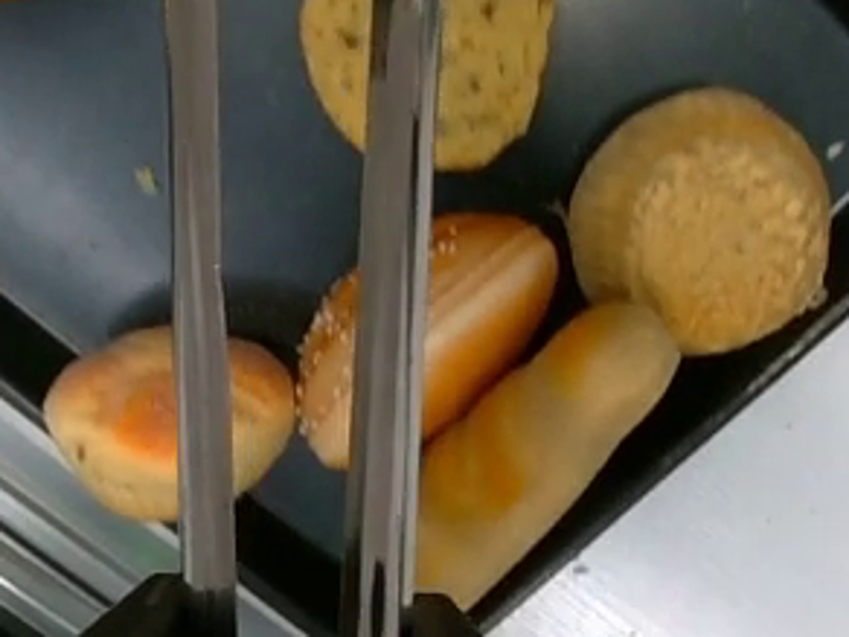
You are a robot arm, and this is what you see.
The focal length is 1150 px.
Question: I need to know whether the round roll at pixel (705, 213) is too wide for fingers that open to 15 cm. Is it? (Y/N)
Answer: N

Question: Look at the round roll at pixel (705, 213): is the oval roll at pixel (472, 295) to its left or its right in the photo?
Answer: left

